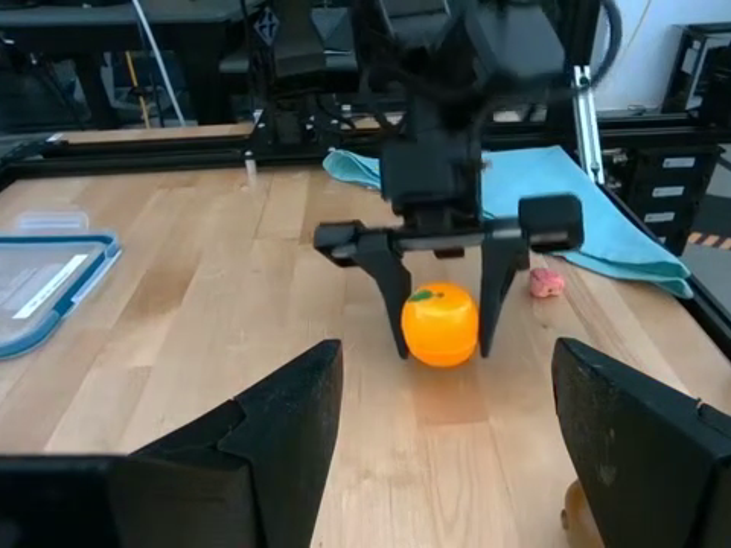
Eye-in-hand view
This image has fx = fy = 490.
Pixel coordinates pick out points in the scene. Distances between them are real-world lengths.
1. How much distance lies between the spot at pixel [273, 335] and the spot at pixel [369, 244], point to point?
approx 11.3 cm
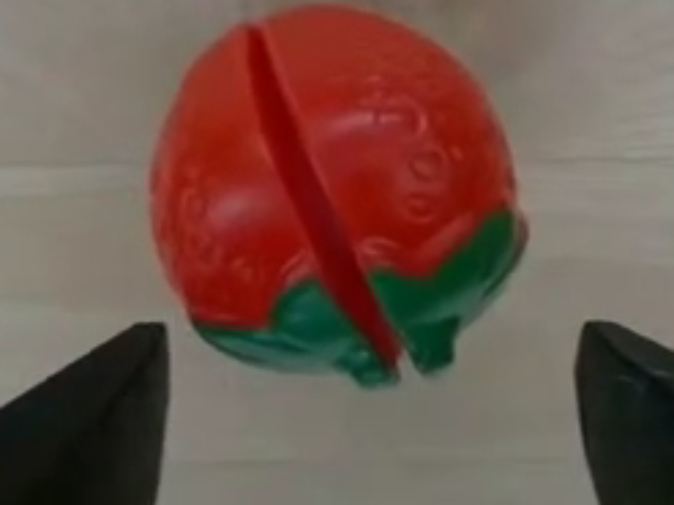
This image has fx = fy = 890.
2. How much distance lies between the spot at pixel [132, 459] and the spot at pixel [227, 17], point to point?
approx 6.1 cm
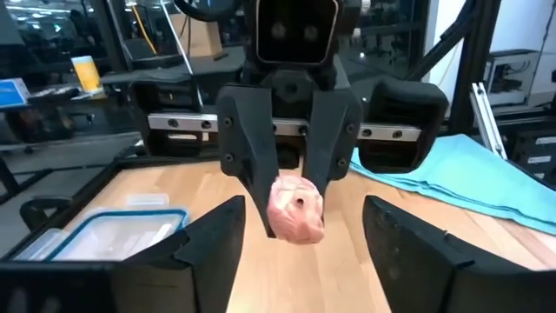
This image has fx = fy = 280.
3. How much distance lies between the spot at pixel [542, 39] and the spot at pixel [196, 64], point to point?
approx 325.0 cm
